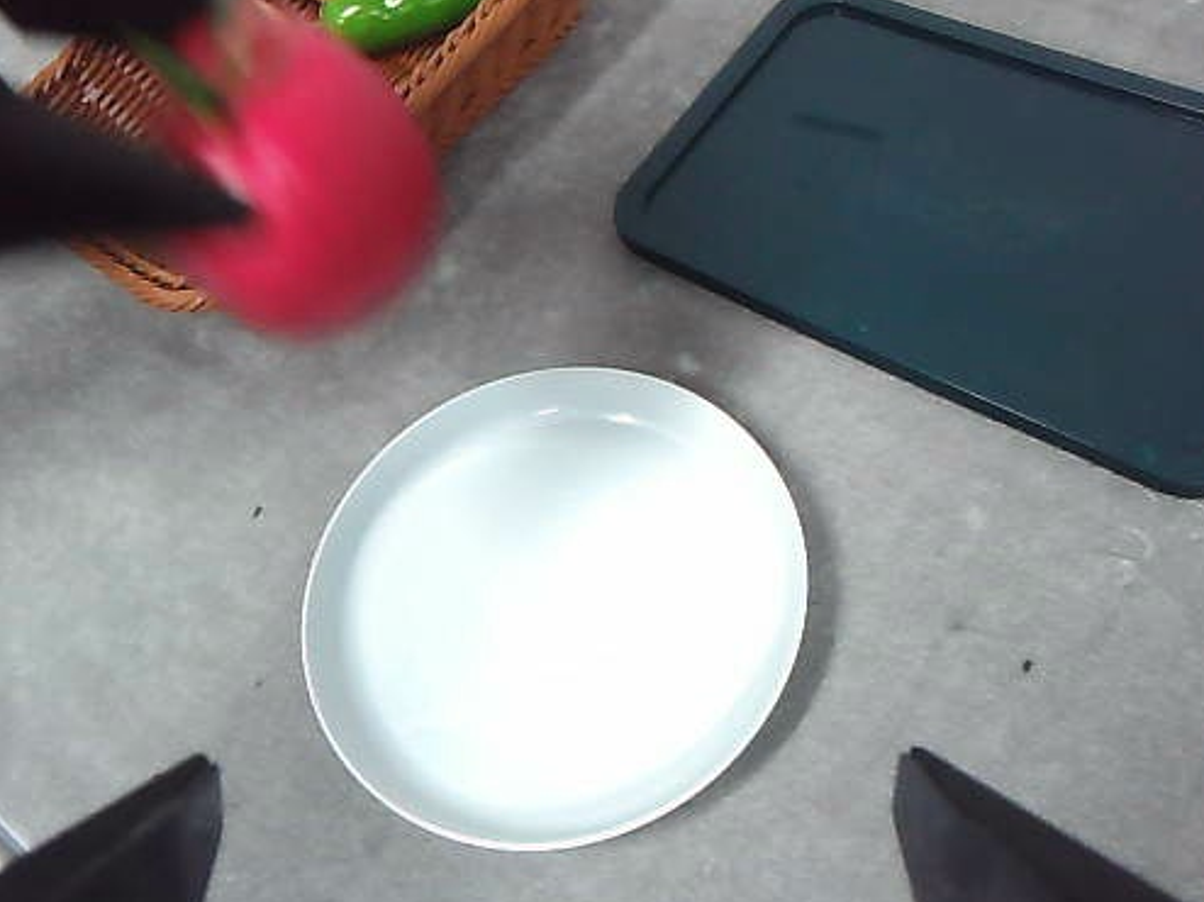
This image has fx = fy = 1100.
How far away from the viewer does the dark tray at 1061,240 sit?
422 millimetres
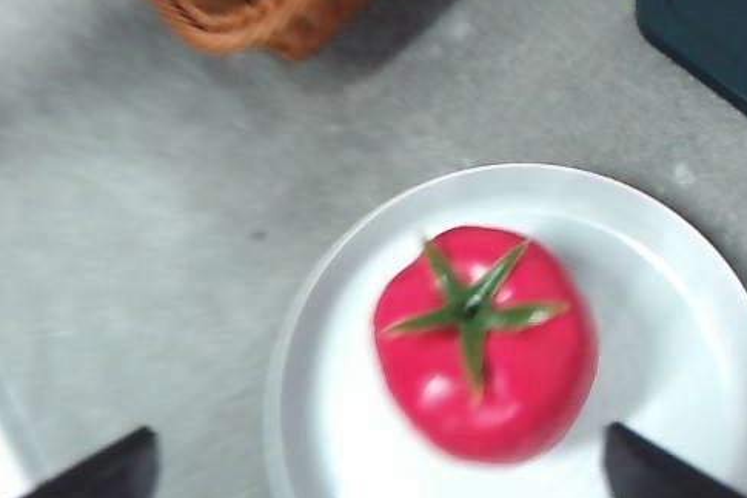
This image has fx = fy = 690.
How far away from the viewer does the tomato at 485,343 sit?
224 millimetres
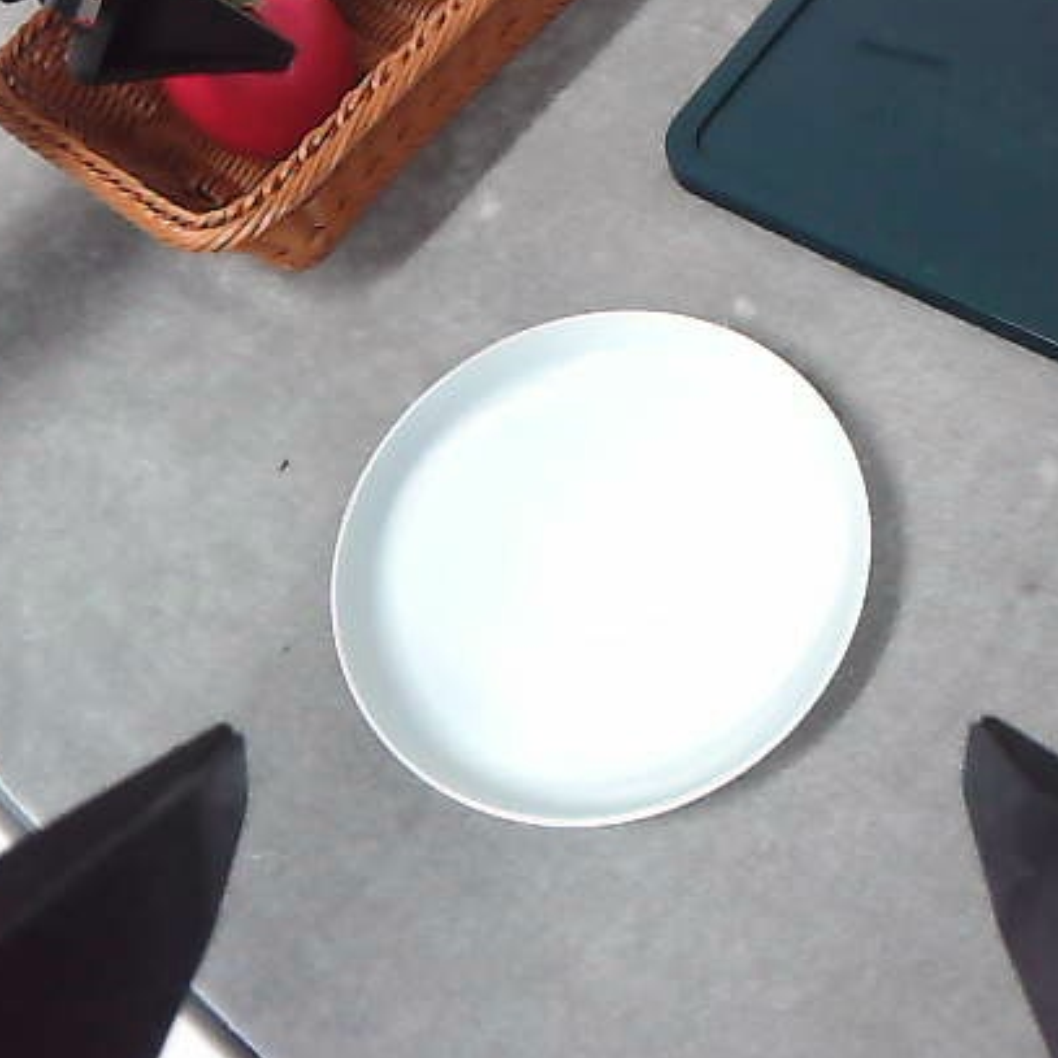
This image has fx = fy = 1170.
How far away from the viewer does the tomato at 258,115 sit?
498 millimetres
